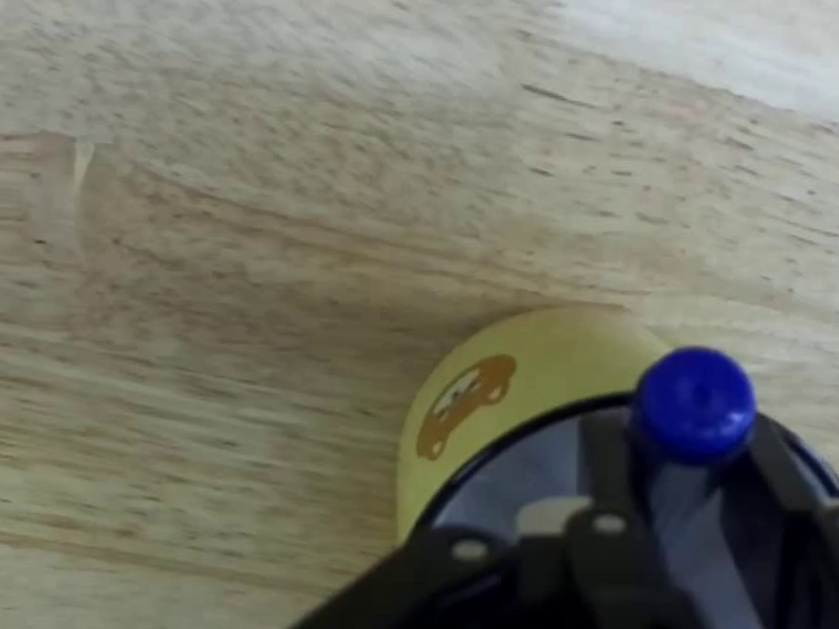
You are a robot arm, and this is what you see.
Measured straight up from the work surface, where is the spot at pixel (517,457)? 8.6 cm
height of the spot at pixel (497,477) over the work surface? 8.6 cm
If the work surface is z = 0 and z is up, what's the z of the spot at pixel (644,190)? 0.0 cm
